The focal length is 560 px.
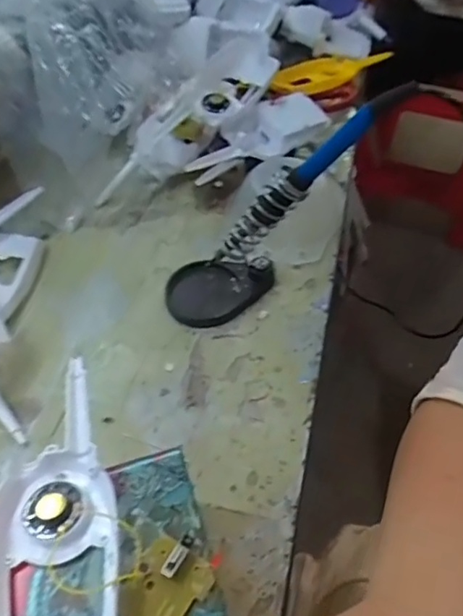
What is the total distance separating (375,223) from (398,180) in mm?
154

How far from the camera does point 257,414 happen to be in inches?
15.89

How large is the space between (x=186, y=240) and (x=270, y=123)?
151 mm

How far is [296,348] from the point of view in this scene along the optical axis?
44.1cm

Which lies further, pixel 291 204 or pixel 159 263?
pixel 159 263

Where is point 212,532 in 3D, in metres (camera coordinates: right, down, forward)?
(-0.012, 0.145, 0.354)

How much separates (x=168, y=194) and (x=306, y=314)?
19.9 cm

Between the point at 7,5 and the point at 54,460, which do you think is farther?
the point at 7,5

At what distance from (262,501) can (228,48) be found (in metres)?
0.468

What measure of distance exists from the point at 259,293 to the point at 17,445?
0.224 meters

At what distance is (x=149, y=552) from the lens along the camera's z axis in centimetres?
25.9

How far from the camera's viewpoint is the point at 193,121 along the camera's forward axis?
548mm

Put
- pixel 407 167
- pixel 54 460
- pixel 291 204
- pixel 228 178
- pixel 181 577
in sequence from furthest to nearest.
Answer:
1. pixel 407 167
2. pixel 228 178
3. pixel 291 204
4. pixel 54 460
5. pixel 181 577

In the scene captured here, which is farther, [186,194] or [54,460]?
[186,194]

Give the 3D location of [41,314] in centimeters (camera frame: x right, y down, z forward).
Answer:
(-15.7, 0.5, 46.3)

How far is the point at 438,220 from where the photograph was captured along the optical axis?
1.396 meters

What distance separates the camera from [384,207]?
1.365 meters

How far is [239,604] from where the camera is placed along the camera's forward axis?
1.073 ft

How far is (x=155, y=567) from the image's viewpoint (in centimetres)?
25.3

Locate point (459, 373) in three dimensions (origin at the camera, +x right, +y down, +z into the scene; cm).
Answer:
(13.8, 4.0, 33.3)

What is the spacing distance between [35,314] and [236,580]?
264mm

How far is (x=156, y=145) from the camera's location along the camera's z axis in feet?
1.780

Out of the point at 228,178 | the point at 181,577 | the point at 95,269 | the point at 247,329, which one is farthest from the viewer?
the point at 228,178
